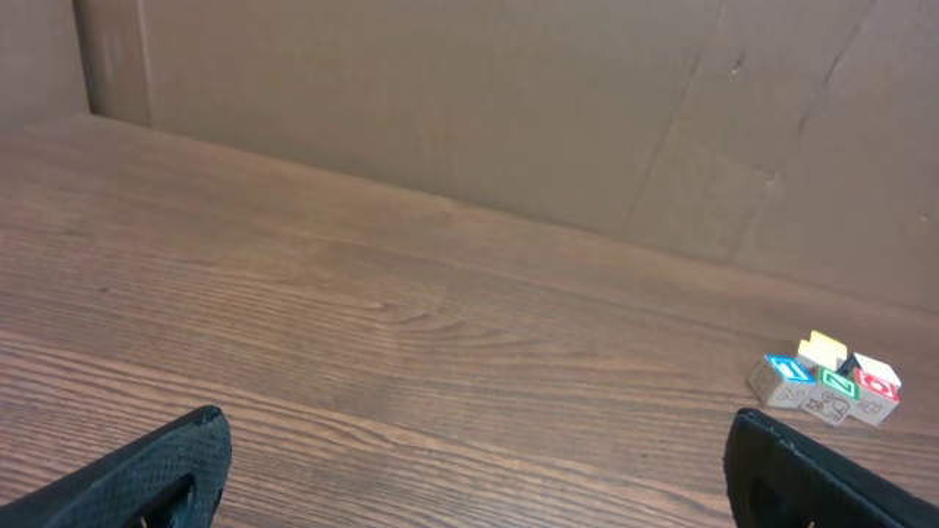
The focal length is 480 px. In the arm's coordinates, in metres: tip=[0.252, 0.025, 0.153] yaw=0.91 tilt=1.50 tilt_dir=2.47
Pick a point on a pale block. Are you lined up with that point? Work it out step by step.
Pale block: pixel (832, 398)
Where the gripper would land, going straight down: below the image
Gap right in the image ≈ 0.331 m
Gap up in the image ≈ 0.213 m
Image right, in the arm's axes = (cos(yaw), sin(yaw)) = (cos(0.91), sin(0.91)) = (0.614, 0.790)
Image up, in the arm's axes = (-sin(yaw), cos(yaw)) = (-0.790, 0.614)
Move = gap right · image right + gap up · image up = 0.331 · (0.614, 0.790) + 0.213 · (-0.790, 0.614) = (0.035, 0.392) m
Goal = tip + move = (0.252, 0.025) + (0.035, 0.392) = (0.287, 0.417) m
Length of the move = √(0.035² + 0.392²) = 0.394 m
Lined up (within 0.02 m)? 0.394 ≥ 0.02, so no
